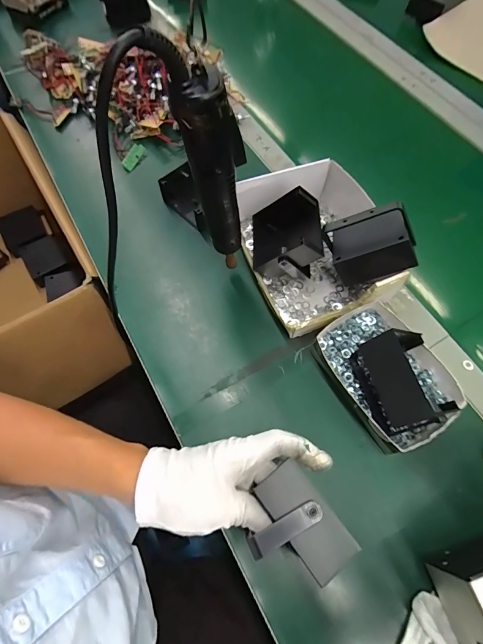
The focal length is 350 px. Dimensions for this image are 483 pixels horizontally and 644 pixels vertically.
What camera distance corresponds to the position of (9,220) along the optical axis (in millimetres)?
780

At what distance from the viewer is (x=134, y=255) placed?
48.9 centimetres

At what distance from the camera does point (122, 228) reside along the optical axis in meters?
0.500

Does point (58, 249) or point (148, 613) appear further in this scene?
point (58, 249)

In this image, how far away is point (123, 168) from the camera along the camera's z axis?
526 millimetres

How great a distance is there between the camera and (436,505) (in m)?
0.366

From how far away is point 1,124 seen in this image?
60.3 centimetres

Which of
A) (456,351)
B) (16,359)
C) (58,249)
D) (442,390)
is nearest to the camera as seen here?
(442,390)

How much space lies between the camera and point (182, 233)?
49.3cm

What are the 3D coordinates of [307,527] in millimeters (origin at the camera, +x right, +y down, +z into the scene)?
(50, 153, 279)

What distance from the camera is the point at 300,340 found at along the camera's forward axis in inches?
17.08

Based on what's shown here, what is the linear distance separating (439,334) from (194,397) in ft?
1.010

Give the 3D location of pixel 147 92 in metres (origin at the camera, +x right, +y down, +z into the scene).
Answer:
(-0.152, -0.371, 0.544)

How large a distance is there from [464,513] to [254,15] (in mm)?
1188

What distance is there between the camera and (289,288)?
0.455 m

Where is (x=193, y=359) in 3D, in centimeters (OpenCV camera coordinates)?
(-5.7, 4.1, 42.4)

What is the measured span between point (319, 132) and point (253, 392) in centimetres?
87.5

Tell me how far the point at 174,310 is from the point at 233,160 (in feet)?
0.705

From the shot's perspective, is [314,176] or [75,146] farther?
[75,146]

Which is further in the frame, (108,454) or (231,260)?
(231,260)

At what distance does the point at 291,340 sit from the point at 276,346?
0.068 ft

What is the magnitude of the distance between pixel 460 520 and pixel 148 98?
69.5 centimetres

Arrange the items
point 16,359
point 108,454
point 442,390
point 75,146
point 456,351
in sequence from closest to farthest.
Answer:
1. point 108,454
2. point 442,390
3. point 456,351
4. point 16,359
5. point 75,146
